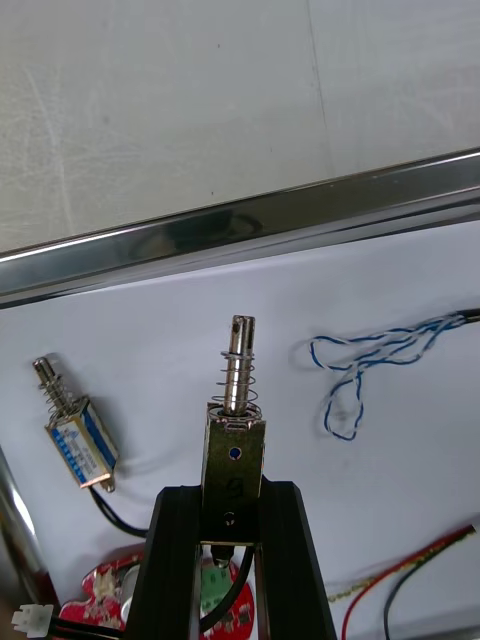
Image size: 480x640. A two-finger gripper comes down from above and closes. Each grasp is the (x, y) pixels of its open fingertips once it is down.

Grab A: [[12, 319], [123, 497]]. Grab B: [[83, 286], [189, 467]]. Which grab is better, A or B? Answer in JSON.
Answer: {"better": "A", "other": "misses"}

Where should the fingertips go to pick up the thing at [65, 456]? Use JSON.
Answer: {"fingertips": [[31, 431], [117, 394]]}

